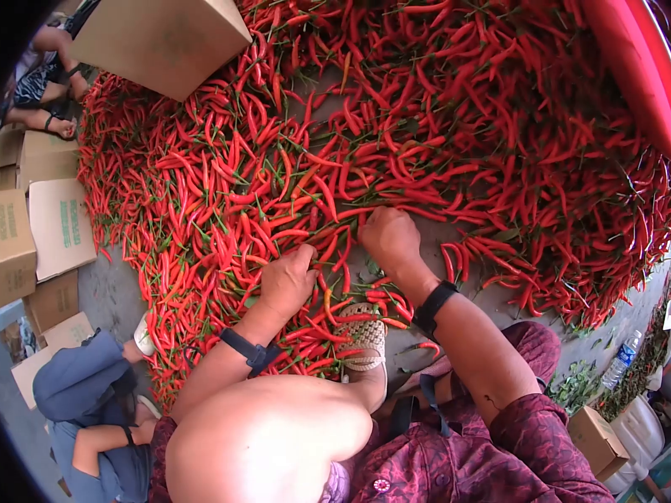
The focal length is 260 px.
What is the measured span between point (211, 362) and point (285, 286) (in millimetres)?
158

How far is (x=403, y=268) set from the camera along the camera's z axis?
32.3 centimetres

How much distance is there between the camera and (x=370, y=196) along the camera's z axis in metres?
0.408

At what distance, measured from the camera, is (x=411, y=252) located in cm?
33.1

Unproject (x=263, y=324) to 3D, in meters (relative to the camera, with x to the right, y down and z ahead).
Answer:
(-0.103, 0.102, 0.344)

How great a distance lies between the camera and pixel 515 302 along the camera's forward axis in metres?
0.412

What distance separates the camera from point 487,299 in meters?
0.423

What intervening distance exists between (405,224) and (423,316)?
13.2 cm

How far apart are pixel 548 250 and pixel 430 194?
25.3cm

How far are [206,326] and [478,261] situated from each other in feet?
1.683

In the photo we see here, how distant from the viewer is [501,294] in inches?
16.39

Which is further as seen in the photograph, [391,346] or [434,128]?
[391,346]

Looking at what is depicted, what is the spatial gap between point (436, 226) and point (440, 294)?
0.531ft

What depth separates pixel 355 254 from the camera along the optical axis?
44.5cm

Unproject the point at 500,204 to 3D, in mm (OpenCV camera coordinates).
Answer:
(259, -76, 343)

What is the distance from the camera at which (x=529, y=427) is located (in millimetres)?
147

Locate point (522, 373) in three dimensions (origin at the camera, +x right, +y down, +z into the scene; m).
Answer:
(0.198, 0.131, 0.199)

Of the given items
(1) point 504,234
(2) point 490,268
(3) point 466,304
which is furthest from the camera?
(2) point 490,268

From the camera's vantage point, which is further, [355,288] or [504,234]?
[355,288]

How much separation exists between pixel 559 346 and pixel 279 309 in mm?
484

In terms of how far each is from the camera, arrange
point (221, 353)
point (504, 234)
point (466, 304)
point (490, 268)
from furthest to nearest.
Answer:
point (490, 268), point (504, 234), point (221, 353), point (466, 304)

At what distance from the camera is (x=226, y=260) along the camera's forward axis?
420 millimetres

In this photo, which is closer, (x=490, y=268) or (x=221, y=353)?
(x=221, y=353)
